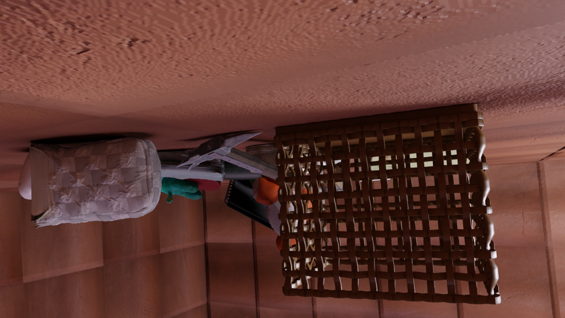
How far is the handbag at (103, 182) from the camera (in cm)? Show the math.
Opposite edges: (31, 187), (161, 177)
Actual size across the view ≈ 17.7 cm
Apparent size = √((161 - 31)² + (187 - 177)²) = 130 px
Focal length ≈ 410 px
Depth = focal length × actual size / apparent size = 410 × 17.7 / 130 = 55.8 cm
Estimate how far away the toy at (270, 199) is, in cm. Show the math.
Opposite edges: (258, 178), (281, 249)
Actual size across the view ≈ 15.1 cm
Apparent size = √((281 - 258)² + (249 - 178)²) = 75 px
Depth = focal length × actual size / apparent size = 410 × 15.1 / 75 = 82.5 cm
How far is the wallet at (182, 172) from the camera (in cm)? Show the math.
Opposite edges: (160, 163), (224, 166)
Actual size across the view ≈ 11.7 cm
Apparent size = √((224 - 160)² + (166 - 163)²) = 64 px
Depth = focal length × actual size / apparent size = 410 × 11.7 / 64 = 75.0 cm
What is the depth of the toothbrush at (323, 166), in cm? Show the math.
Opposite edges: (306, 168), (341, 166)
Actual size across the view ≈ 7.9 cm
Apparent size = √((341 - 306)² + (168 - 166)²) = 35 px
Depth = focal length × actual size / apparent size = 410 × 7.9 / 35 = 92.5 cm
